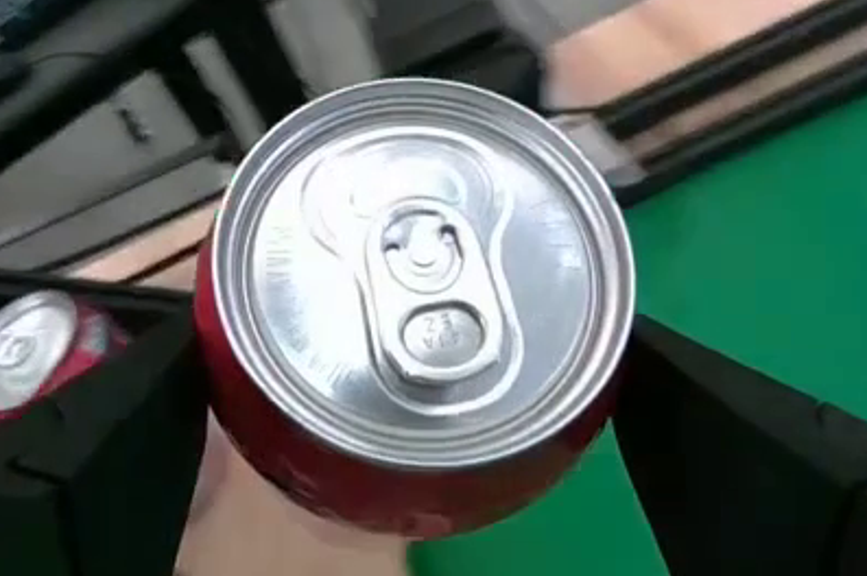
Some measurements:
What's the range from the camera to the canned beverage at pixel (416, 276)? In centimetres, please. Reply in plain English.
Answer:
The distance from the camera to the canned beverage at pixel (416, 276) is 8.8cm.
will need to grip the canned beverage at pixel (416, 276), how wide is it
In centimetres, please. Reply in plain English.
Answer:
The real-world width of the canned beverage at pixel (416, 276) is close to 5.3cm.
